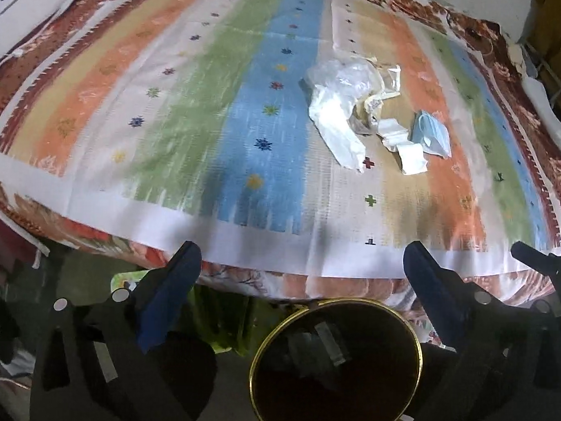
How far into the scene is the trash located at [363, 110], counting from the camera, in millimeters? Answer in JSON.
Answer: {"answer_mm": 356}
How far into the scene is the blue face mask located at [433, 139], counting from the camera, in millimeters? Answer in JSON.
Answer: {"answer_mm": 359}
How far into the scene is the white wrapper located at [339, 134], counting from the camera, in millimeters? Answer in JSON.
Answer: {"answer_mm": 342}
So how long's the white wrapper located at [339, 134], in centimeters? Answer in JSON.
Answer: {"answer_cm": 12.8}
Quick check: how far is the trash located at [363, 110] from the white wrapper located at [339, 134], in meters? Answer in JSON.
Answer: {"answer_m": 0.058}
